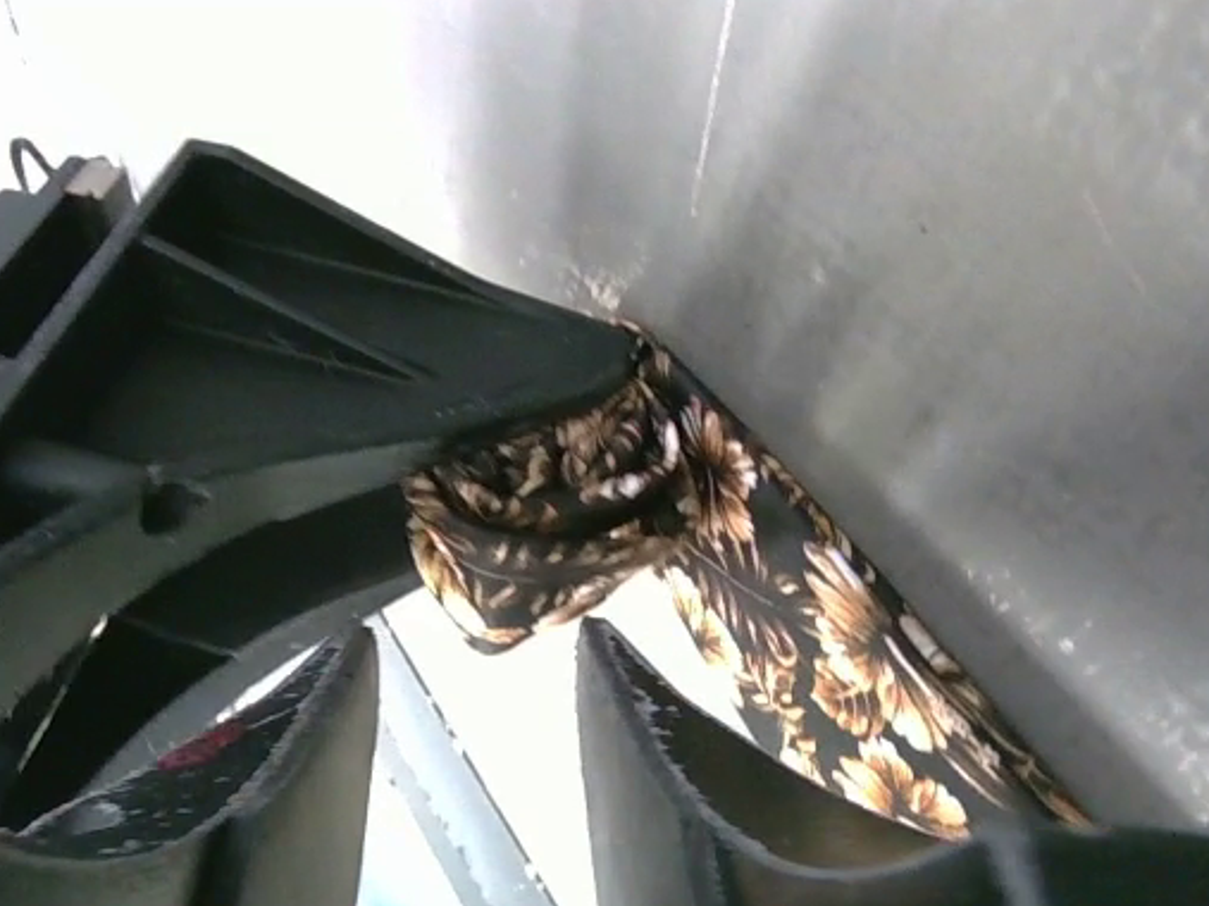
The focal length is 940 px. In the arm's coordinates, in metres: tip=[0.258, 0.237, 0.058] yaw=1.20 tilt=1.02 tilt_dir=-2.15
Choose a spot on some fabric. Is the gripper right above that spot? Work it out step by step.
Fabric: pixel (535, 525)
Spot straight below the gripper: (558, 600)
Gap right in the picture ≈ -0.009 m
Gap up in the picture ≈ 0.008 m
Picture right, in the arm's axes = (cos(yaw), sin(yaw)) = (cos(1.20), sin(1.20)) = (0.362, 0.932)
Picture up, in the arm's axes = (-sin(yaw), cos(yaw)) = (-0.932, 0.362)
Move = gap right · picture right + gap up · picture up = -0.009 · (0.362, 0.932) + 0.008 · (-0.932, 0.362) = (-0.011, -0.005) m
Goal = tip + move = (0.258, 0.237) + (-0.011, -0.005) = (0.247, 0.232) m
Length of the move = √((-0.011)² + (-0.005)²) = 0.012 m
Lined up (within 0.02 m)? 0.012 < 0.02, so yes
